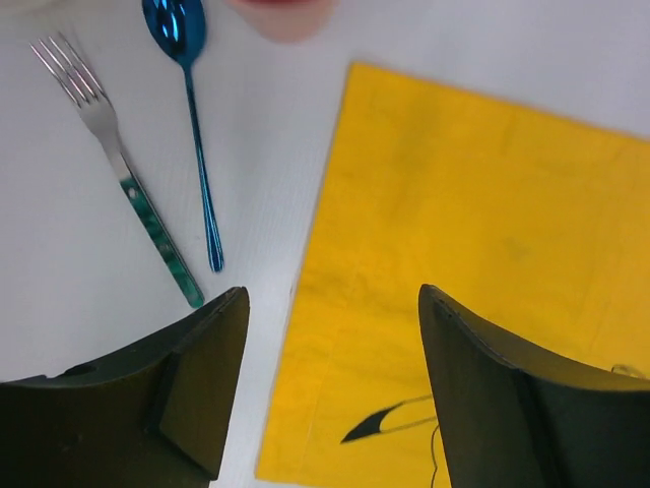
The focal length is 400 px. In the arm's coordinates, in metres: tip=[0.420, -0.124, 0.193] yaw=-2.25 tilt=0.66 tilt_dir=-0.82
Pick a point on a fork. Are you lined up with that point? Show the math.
Fork: pixel (82, 86)
Where the gripper would land if it went straight down: (312, 221)
Error right in the image ≈ -0.165 m
Error up in the image ≈ 0.103 m
Image right, in the arm's axes = (cos(yaw), sin(yaw)) = (cos(-2.25), sin(-2.25)) = (-0.628, -0.778)
Image up, in the arm's axes = (-sin(yaw), cos(yaw)) = (0.778, -0.628)
Move = error right × image right + error up × image up = -0.165 × (-0.628, -0.778) + 0.103 × (0.778, -0.628) = (0.184, 0.064) m
Goal = tip + move = (0.420, -0.124) + (0.184, 0.064) = (0.604, -0.060) m
Length of the move = √(0.184² + 0.064²) = 0.195 m
Lined up (within 0.02 m)? 0.195 ≥ 0.02, so no
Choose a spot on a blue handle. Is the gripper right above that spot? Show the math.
Blue handle: pixel (215, 253)
Where the gripper would land if it went straight down: (312, 221)
Error right in the image ≈ -0.079 m
Error up in the image ≈ -0.024 m
Image right, in the arm's axes = (cos(yaw), sin(yaw)) = (cos(-2.25), sin(-2.25)) = (-0.628, -0.778)
Image up, in the arm's axes = (-sin(yaw), cos(yaw)) = (0.778, -0.628)
Move = error right × image right + error up × image up = -0.079 × (-0.628, -0.778) + (-0.024) × (0.778, -0.628) = (0.031, 0.077) m
Goal = tip + move = (0.420, -0.124) + (0.031, 0.077) = (0.451, -0.047) m
Length of the move = √(0.031² + 0.077²) = 0.083 m
Lined up (within 0.02 m)? 0.083 ≥ 0.02, so no
